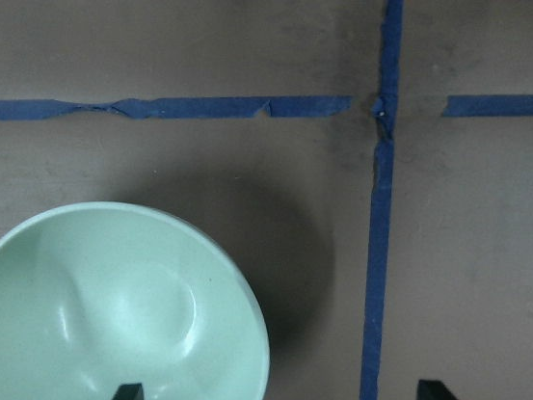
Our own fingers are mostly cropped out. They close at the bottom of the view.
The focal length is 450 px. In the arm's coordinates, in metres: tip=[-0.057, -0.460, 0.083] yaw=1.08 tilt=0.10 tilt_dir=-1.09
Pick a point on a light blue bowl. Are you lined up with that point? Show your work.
Light blue bowl: at (98, 296)
Going straight down, the gripper lands at: (276, 312)
Offset right in the image ≈ -0.096 m
Offset up in the image ≈ 0.011 m
Image right, in the arm's axes = (cos(yaw), sin(yaw)) = (cos(1.08), sin(1.08)) = (0.471, 0.882)
Image up, in the arm's axes = (-sin(yaw), cos(yaw)) = (-0.882, 0.471)
Move = offset right × image right + offset up × image up = -0.096 × (0.471, 0.882) + 0.011 × (-0.882, 0.471) = (-0.055, -0.079) m
Target = tip + move = (-0.057, -0.460) + (-0.055, -0.079) = (-0.112, -0.539) m
Distance to move = √((-0.055)² + (-0.079)²) = 0.096 m
Lined up (within 0.02 m)? 0.096 ≥ 0.02, so no
